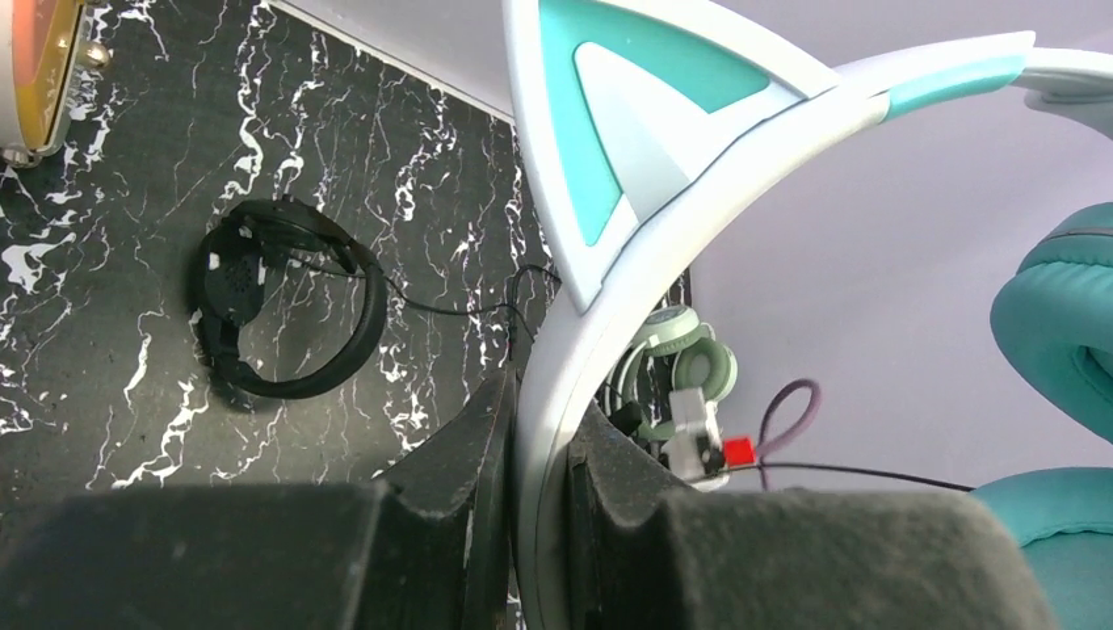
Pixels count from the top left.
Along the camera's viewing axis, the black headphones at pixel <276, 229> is 20 in out.
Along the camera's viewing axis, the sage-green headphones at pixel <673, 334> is 31 in out.
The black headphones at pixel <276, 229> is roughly 7 in across.
